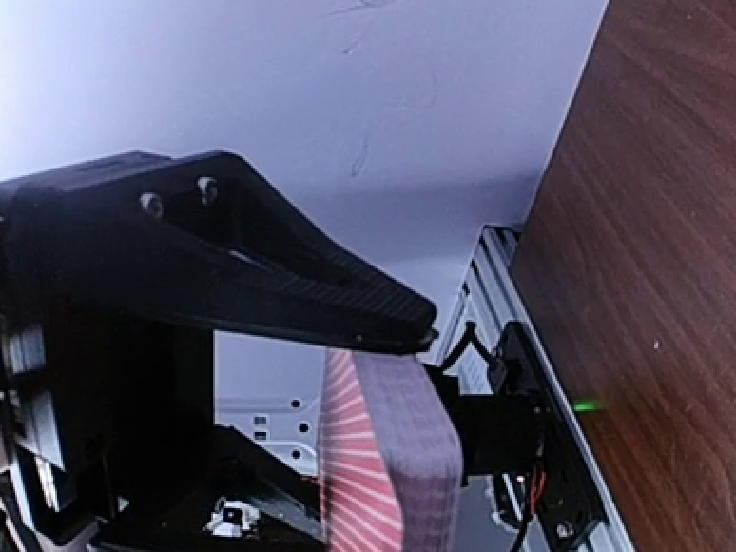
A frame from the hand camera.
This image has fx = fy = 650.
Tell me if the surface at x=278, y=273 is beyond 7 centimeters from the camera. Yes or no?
Yes

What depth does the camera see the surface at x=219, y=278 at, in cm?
The depth is 12.2 centimeters.

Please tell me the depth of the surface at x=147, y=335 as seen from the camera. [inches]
The surface at x=147, y=335 sits about 6.5 inches away.

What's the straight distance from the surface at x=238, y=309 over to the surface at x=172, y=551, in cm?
I'd say 7.2 centimeters.

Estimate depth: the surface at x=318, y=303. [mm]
I'd say 122 millimeters.

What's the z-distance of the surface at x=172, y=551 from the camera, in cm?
I'd say 14.8 centimeters.

